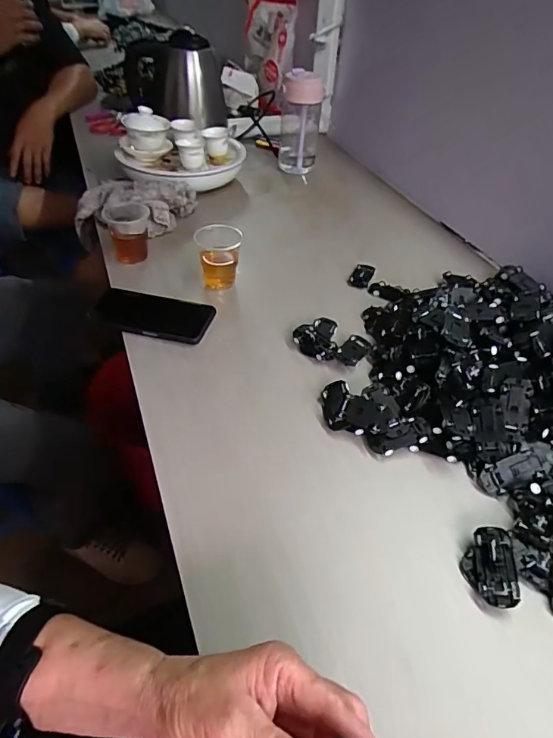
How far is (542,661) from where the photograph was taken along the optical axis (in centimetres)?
35.1

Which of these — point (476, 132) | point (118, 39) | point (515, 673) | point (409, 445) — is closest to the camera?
point (515, 673)

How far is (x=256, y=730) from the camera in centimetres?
24.7

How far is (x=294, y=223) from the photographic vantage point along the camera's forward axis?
0.847 meters

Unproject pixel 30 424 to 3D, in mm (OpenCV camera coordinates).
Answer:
(-422, 96, 798)

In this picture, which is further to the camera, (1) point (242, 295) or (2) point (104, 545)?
(2) point (104, 545)

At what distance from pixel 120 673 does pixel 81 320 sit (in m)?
0.861

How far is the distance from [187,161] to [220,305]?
35.8 centimetres

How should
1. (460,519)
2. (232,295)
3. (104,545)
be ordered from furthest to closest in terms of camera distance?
(104,545) > (232,295) > (460,519)

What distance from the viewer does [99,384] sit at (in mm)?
1014

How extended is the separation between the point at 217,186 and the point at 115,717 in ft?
2.651

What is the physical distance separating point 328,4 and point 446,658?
48.34 inches

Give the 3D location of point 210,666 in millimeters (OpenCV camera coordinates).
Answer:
(-39, 175, 274)

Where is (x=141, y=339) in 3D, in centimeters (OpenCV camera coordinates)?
(-17.2, -3.7, 59.3)

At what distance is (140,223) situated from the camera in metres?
0.659

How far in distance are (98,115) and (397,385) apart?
1.042 meters

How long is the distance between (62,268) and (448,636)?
119.4 cm

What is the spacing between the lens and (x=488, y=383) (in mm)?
483

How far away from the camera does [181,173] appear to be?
83.9cm

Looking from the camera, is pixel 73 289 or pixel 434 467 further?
pixel 73 289

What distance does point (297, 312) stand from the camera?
655 mm

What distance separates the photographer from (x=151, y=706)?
26.7 centimetres

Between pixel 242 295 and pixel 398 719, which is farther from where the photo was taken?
pixel 242 295
